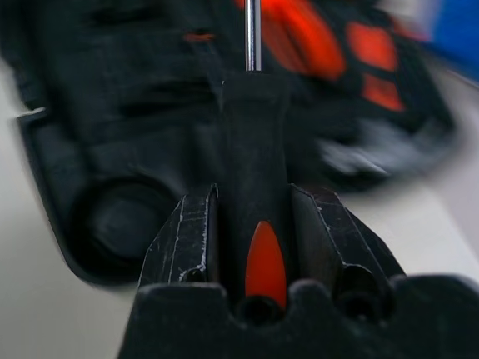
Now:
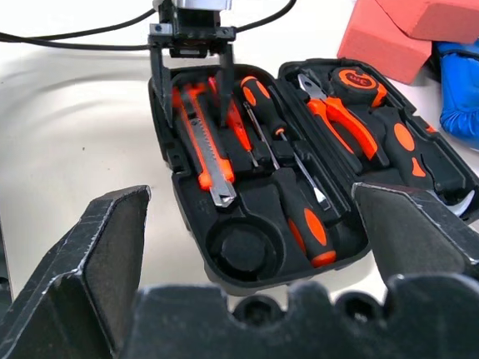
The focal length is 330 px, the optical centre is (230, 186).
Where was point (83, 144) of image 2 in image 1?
out of view
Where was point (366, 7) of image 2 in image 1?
out of view
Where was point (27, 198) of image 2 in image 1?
out of view
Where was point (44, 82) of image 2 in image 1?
out of view
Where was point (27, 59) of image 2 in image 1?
out of view
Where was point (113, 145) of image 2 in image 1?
out of view
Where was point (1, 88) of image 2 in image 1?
out of view
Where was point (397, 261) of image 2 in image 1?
on the gripper
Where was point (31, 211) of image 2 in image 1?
out of view
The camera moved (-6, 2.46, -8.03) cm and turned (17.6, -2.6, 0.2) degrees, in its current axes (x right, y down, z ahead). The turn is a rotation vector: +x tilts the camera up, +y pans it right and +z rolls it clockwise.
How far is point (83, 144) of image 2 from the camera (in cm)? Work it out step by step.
In image 1: out of view, so can't triangulate
Depth: about 28.7 cm
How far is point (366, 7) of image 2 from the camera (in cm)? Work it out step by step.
In image 1: out of view, so can't triangulate
Depth: about 45.7 cm
